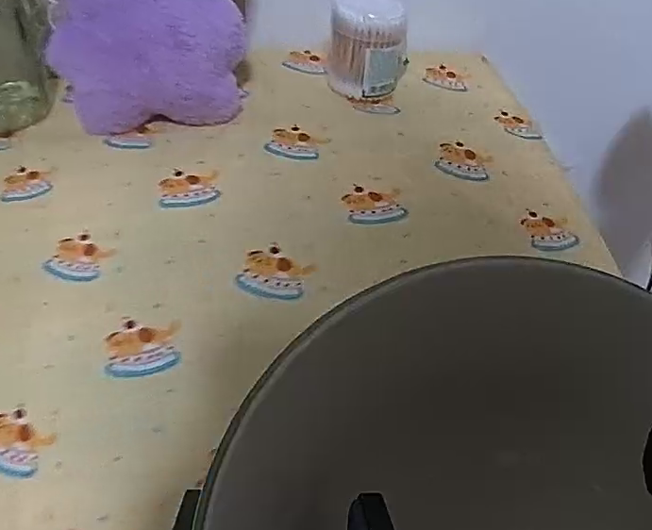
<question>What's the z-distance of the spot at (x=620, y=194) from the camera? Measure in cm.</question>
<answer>71.1 cm</answer>
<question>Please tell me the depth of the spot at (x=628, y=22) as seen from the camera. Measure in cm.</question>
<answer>50.7 cm</answer>
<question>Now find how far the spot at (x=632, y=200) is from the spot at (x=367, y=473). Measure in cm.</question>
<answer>74.7 cm</answer>
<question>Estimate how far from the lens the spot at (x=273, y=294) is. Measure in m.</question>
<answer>0.308 m</answer>
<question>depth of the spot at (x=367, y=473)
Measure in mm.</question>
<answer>120 mm</answer>
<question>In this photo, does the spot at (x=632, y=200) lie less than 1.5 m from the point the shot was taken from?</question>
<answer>yes</answer>
